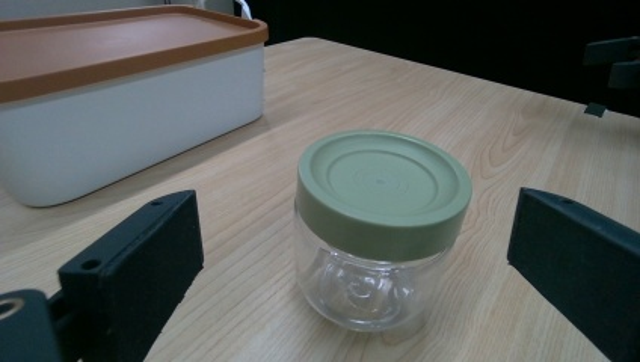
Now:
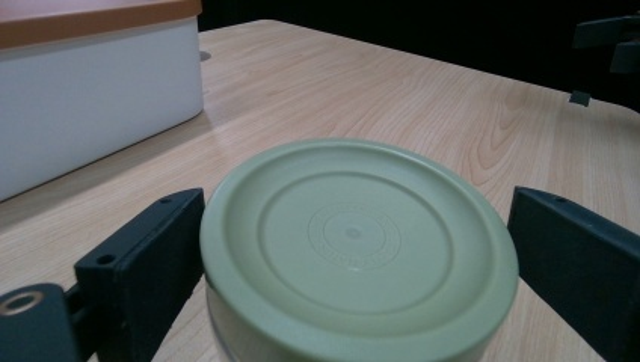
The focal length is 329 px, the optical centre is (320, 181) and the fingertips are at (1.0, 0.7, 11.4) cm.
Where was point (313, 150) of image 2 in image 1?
[356, 136]
